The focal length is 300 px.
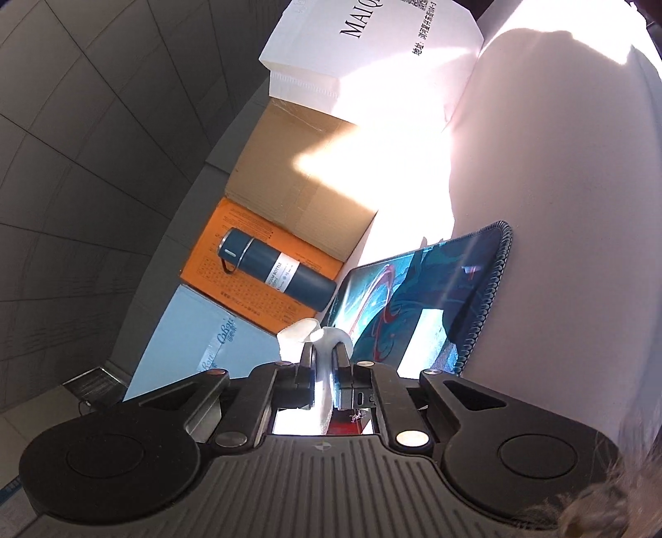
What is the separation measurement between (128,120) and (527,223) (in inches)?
113.51

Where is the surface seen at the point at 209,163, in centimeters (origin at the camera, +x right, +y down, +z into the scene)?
(-158.8, -159.6, 402.0)

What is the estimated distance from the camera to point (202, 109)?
3.100m

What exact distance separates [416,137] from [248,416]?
42.8 centimetres

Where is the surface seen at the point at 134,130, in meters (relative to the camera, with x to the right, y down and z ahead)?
(-1.669, -1.298, 2.191)

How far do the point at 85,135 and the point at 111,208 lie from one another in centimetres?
99.9

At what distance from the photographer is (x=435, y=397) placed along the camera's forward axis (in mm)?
73

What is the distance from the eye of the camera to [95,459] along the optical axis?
0.040 meters

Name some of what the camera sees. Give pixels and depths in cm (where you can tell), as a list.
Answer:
- cardboard box (306, 174): 54.1 cm
- orange box (215, 244)
- white box (372, 42): 32.1 cm
- dark blue bottle (277, 269): 54.1 cm
- pink tabletop (559, 207): 10.4 cm

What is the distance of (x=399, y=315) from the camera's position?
0.222 meters

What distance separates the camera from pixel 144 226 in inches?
131.43

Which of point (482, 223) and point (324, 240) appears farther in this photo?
point (324, 240)

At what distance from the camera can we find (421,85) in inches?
12.84

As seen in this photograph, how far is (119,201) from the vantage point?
8.402 ft

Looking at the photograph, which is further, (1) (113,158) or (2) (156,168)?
(2) (156,168)

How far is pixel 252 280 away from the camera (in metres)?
0.607

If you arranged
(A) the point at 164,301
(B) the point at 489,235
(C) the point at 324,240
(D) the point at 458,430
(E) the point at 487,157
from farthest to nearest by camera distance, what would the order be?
(A) the point at 164,301, (C) the point at 324,240, (E) the point at 487,157, (B) the point at 489,235, (D) the point at 458,430

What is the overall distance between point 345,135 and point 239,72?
3.811 m
